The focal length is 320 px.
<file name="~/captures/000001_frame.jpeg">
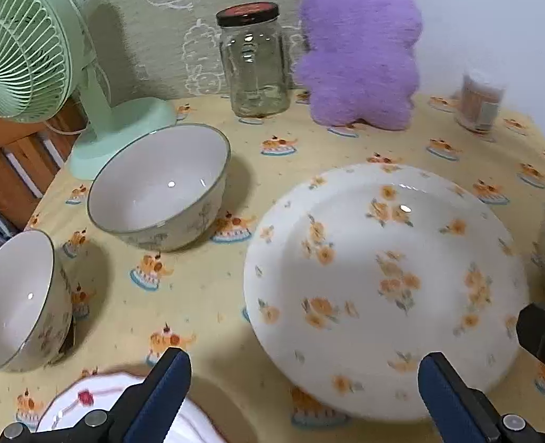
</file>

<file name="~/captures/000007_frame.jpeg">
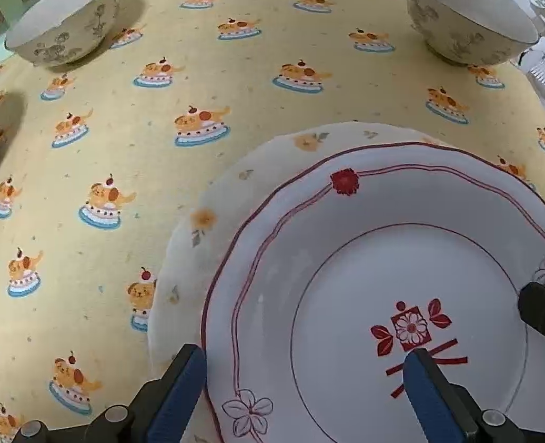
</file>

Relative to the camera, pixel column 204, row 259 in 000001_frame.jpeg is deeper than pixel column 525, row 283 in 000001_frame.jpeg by 9 cm.
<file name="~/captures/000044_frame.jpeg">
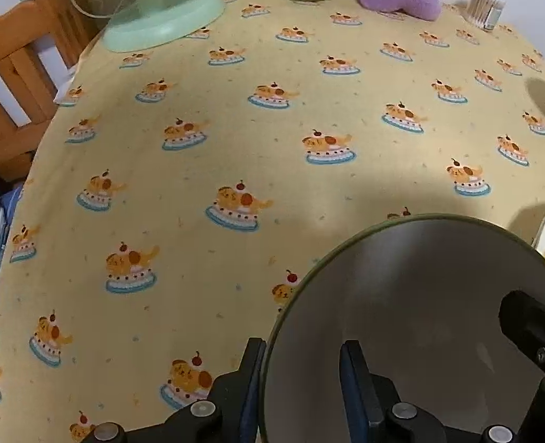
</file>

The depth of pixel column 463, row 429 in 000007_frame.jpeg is 6 cm.
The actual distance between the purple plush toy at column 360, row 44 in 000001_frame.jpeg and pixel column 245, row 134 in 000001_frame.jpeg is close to 17 cm.
